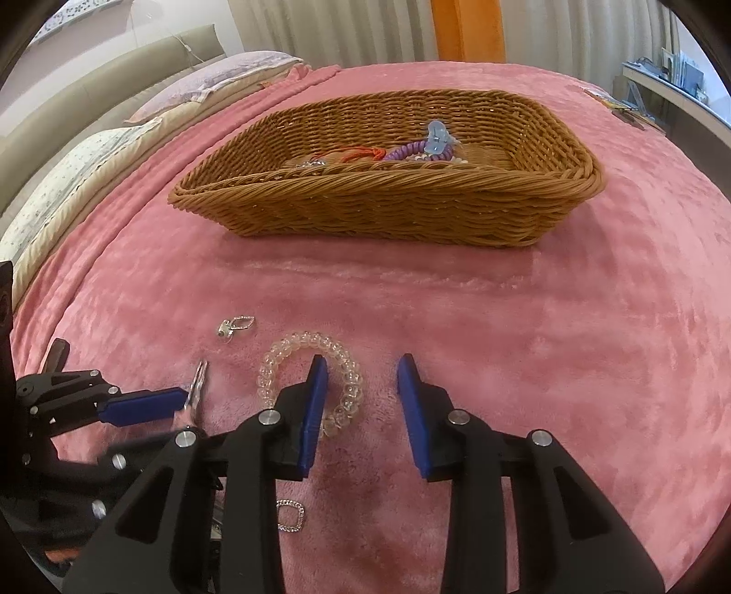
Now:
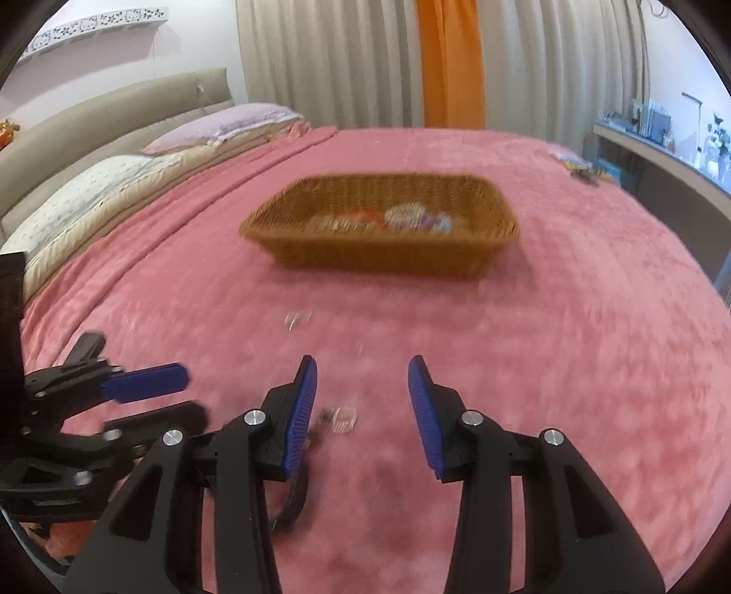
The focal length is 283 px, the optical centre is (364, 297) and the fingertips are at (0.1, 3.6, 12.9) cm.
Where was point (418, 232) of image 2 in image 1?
[430, 165]
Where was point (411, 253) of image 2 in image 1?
[418, 207]
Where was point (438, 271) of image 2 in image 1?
[464, 238]
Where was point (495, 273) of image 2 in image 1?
[554, 242]
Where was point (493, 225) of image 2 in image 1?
[549, 158]
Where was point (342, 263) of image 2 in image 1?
[310, 228]
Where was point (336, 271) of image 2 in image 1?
[302, 240]
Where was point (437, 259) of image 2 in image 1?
[462, 215]
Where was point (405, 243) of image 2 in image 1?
[408, 184]
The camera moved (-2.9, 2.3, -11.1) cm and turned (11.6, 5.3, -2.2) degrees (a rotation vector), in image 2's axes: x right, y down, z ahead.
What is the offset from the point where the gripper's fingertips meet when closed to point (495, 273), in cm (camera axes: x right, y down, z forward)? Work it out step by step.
Same point in image 1: (554, 242)
Lens distortion: too large to triangulate
Estimated depth ≈ 27.4 cm
Right of the camera ≈ 13.8 cm
Down from the camera ≈ -2.4 cm
From the fingertips = (right, down, depth) - fingertips = (13.8, -2.4, 27.4) - (0.1, 3.6, 12.9) = (13.7, -6.0, 14.5) cm
Would the fingertips close on that exact spot? no
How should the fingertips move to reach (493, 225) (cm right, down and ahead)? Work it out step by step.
Same point in image 1: (549, 158)
Lens distortion: too large to triangulate
Estimated depth ≈ 27.3 cm
Right of the camera ≈ 13.9 cm
Down from the camera ≈ -7.6 cm
From the fingertips = (right, down, depth) - fingertips = (13.9, -7.6, 27.3) - (0.1, 3.6, 12.9) = (13.8, -11.2, 14.4) cm
Would the fingertips close on that exact spot? no
